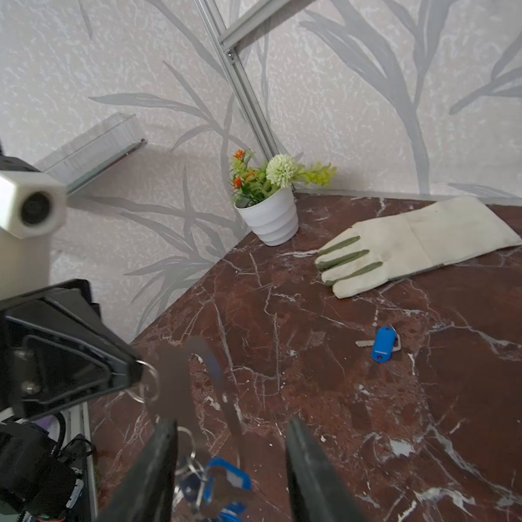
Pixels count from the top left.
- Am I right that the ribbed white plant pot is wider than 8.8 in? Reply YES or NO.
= NO.
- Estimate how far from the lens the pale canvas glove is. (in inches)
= 18.5
